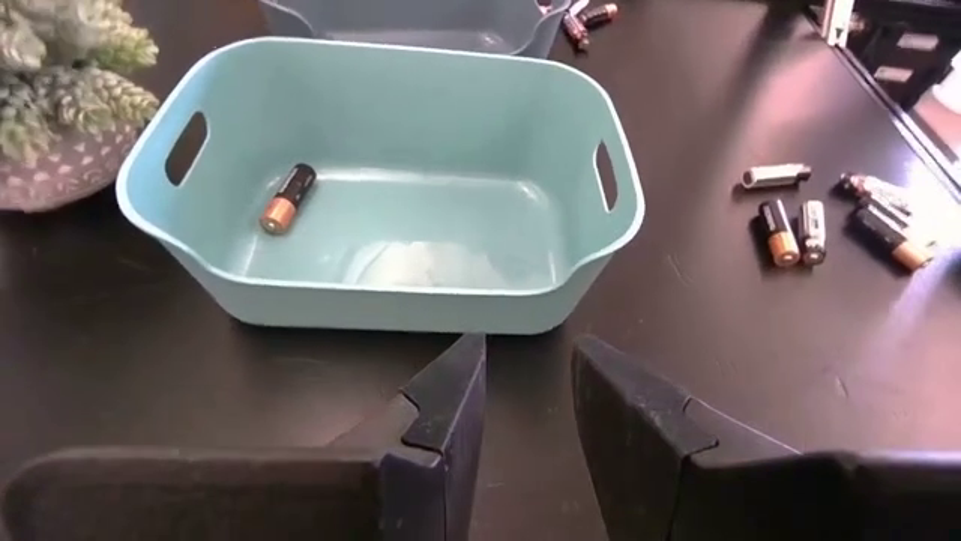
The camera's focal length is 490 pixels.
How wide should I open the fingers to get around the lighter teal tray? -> I'd say 14.1 centimeters.
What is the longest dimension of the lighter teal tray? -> Looks like 19.8 centimeters.
